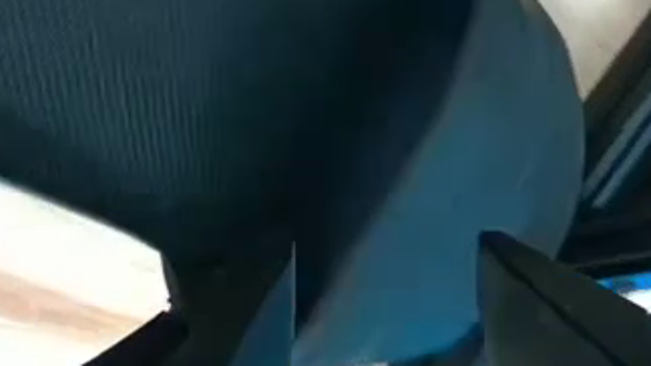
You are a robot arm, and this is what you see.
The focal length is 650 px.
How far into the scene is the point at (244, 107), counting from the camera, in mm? Around 146 mm.
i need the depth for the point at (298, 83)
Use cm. It's roughly 14.7 cm from the lens.
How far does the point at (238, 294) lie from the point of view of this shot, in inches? 3.1 in from the camera.
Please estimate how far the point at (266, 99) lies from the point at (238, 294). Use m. approx 0.075 m
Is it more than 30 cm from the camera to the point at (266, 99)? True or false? false
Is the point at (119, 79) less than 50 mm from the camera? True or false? false
